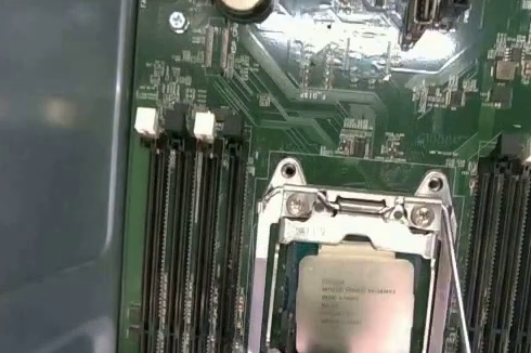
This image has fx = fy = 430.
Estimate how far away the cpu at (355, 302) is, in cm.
16.2
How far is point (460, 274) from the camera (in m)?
0.165
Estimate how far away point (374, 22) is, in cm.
16.1
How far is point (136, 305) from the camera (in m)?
0.170
